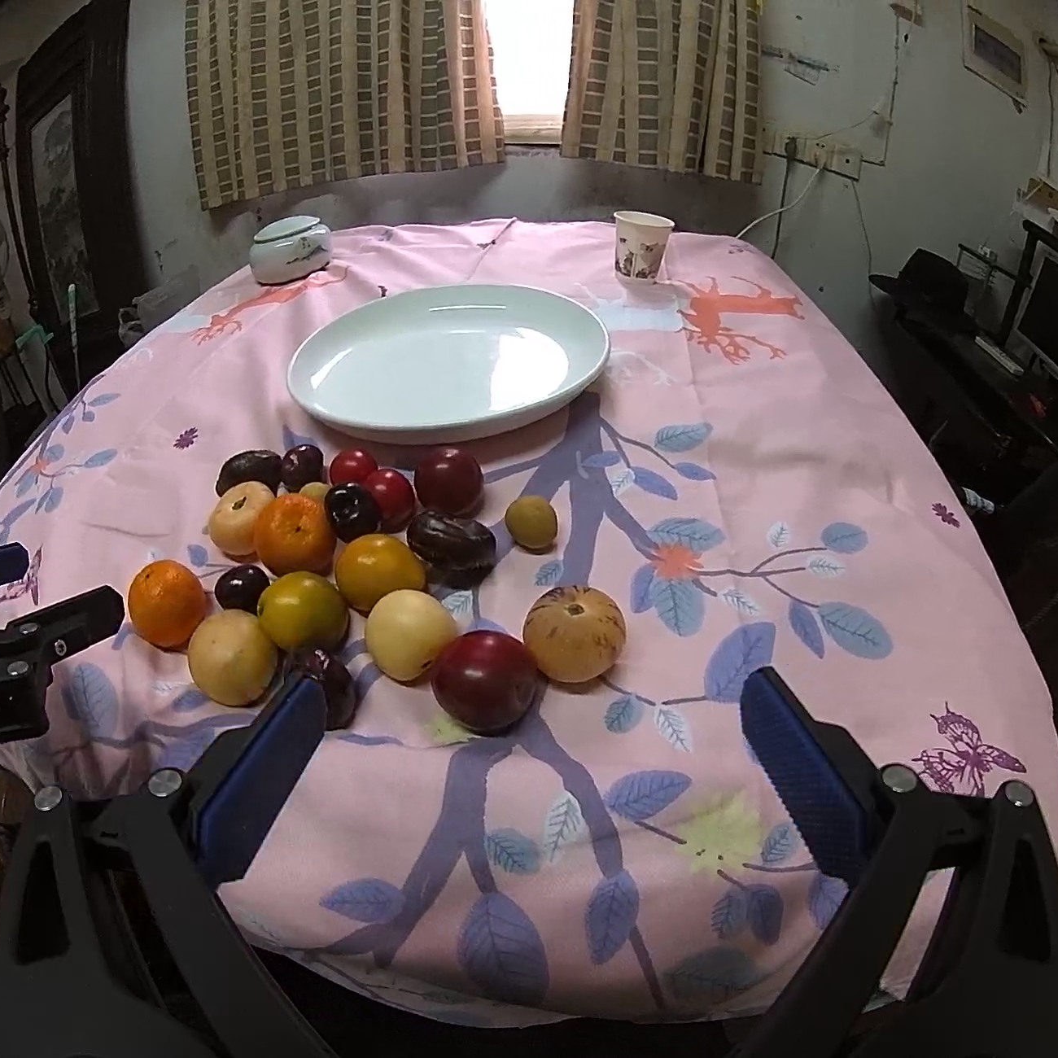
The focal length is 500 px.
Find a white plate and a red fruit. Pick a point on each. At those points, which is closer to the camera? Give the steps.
White plate: pixel (439, 365), depth ≈ 39.2 cm
Red fruit: pixel (484, 677), depth ≈ 17.9 cm
Comparison: 17.9 < 39.2
Answer: red fruit
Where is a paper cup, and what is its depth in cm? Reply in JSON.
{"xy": [643, 233], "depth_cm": 49.1}
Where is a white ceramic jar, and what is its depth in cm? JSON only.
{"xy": [290, 247], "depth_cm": 58.4}
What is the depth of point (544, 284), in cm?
54.2
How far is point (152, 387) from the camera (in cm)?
41.2
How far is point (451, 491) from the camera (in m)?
0.27
